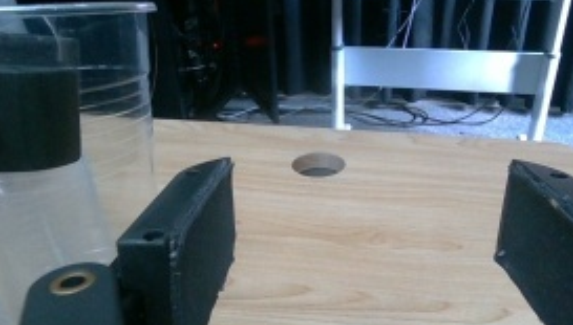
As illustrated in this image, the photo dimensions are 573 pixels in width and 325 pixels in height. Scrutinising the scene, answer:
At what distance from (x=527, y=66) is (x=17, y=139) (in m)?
1.73

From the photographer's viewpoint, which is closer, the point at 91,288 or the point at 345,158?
the point at 91,288

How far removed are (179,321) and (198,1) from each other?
2.16m

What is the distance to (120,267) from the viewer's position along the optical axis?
0.07 metres

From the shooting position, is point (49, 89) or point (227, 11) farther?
point (227, 11)

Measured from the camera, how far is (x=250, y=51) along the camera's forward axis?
1916 millimetres

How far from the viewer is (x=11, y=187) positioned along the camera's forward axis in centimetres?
20.9

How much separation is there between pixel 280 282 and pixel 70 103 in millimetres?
205

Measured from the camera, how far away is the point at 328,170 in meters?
0.45

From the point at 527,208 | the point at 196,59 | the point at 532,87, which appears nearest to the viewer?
the point at 527,208

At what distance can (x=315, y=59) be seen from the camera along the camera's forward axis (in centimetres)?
227.1

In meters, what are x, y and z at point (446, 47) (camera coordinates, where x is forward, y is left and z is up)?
(1.998, -0.716, 0.516)

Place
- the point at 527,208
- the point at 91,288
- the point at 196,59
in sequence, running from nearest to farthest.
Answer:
the point at 91,288 < the point at 527,208 < the point at 196,59

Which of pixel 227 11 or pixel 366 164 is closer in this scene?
pixel 366 164

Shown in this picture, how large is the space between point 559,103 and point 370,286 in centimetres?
214.0

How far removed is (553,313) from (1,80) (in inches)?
4.68

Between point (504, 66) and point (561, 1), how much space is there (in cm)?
27.3

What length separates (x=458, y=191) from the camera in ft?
1.22

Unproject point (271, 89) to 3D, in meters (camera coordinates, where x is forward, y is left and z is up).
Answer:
(1.749, 0.051, 0.278)

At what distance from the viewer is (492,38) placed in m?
1.91

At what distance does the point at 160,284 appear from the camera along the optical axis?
2.76 inches

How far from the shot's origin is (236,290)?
28.5 centimetres

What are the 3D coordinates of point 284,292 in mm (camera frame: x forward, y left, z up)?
(280, 1, -80)
